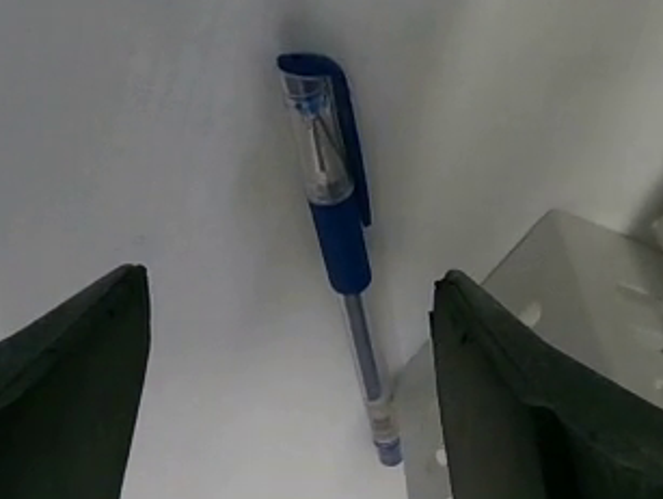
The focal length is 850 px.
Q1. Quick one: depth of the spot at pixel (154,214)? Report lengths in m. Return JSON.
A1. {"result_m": 0.193}

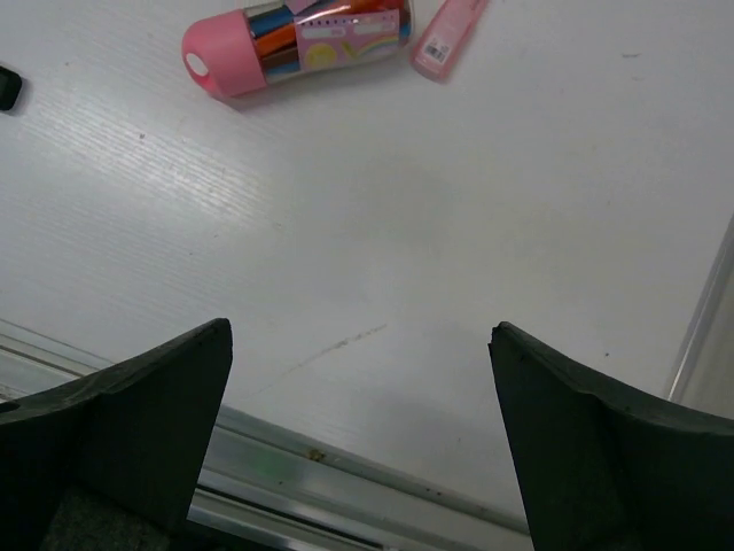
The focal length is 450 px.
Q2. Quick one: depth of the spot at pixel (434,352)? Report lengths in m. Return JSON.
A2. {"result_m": 0.303}

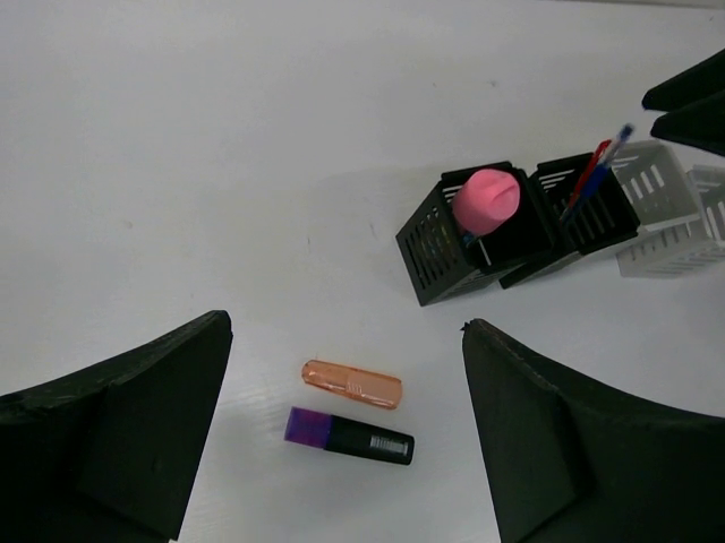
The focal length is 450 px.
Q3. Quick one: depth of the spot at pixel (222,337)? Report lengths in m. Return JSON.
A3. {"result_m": 0.145}

